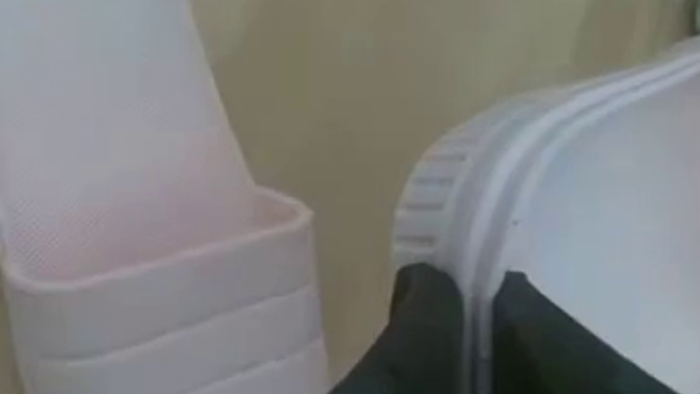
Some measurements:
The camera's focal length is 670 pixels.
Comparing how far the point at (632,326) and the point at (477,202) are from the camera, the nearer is the point at (477,202).
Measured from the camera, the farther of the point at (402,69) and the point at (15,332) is the point at (402,69).
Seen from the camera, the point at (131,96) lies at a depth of 24.2 centimetres.
